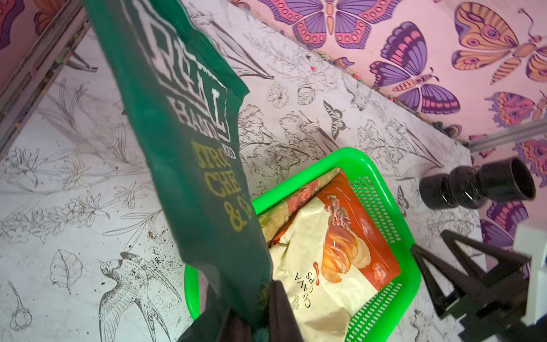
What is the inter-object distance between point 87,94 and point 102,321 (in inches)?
12.09

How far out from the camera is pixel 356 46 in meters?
0.55

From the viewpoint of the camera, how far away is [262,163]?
0.42 metres

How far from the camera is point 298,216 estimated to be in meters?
0.36

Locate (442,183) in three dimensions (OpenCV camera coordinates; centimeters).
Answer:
(42.3, 3.0, 56.1)

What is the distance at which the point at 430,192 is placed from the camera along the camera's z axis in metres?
0.57

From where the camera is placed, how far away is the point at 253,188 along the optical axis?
1.312ft

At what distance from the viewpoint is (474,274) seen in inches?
10.89

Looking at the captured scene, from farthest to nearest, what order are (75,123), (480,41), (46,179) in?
(480,41) → (75,123) → (46,179)

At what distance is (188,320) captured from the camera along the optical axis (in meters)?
0.30

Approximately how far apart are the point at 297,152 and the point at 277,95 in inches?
5.06

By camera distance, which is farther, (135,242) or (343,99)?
(343,99)

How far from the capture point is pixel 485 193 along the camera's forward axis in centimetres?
49.2

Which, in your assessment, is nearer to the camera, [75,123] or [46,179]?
[46,179]

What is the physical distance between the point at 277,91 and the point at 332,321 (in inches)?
16.56

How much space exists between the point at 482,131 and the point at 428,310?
58.4 centimetres

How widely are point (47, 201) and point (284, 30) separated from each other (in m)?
0.57

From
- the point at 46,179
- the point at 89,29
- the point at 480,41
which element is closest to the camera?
the point at 46,179

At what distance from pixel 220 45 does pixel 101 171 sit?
0.32 metres

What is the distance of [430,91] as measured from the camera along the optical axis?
637 mm

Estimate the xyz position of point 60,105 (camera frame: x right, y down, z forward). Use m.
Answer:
(-0.316, -0.091, 0.295)

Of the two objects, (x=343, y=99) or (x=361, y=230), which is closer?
(x=361, y=230)

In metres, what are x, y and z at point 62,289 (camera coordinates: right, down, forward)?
(-0.265, 0.139, 0.248)
